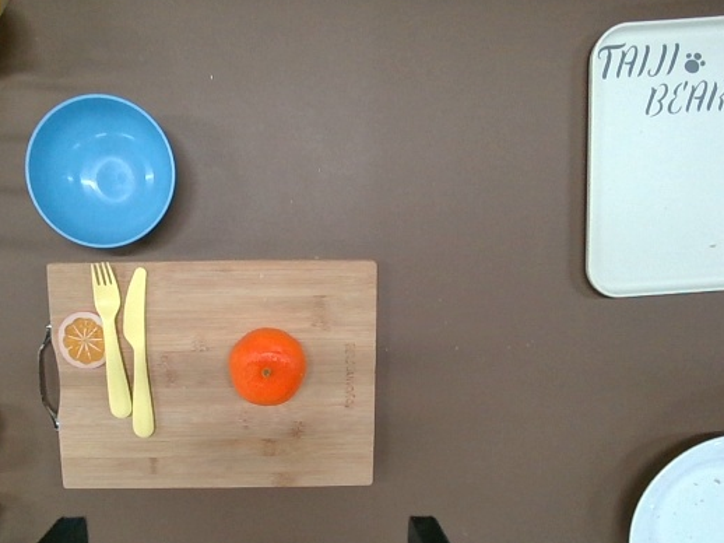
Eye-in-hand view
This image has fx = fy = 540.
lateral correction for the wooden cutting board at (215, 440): Left
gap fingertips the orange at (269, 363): 333 millimeters
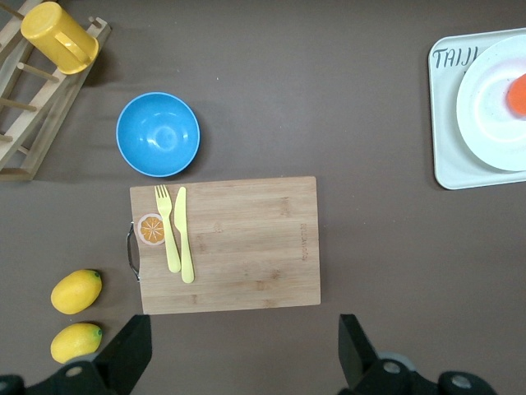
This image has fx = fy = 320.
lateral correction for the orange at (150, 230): Left
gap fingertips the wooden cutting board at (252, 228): 406 millimeters
